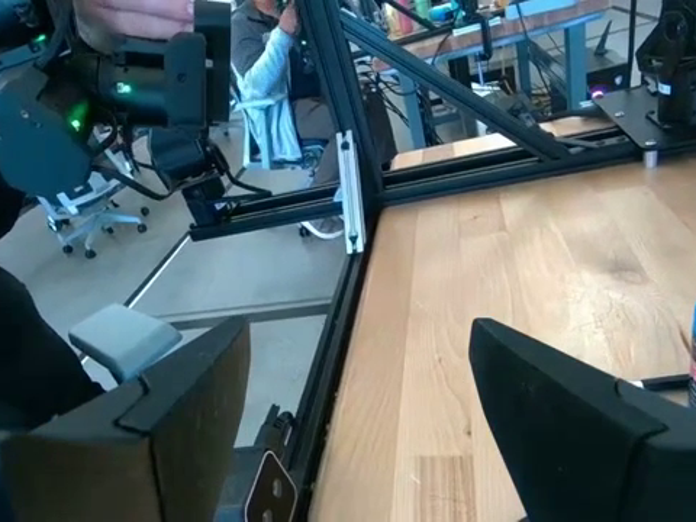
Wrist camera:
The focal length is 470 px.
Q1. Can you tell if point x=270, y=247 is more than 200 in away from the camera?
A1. No

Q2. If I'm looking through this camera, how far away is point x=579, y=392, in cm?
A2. 7.3

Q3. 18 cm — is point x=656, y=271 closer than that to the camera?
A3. No

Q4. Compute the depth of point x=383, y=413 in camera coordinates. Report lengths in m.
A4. 0.329

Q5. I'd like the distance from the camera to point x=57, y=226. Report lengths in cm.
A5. 354.3

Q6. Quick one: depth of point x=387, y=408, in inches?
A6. 13.1

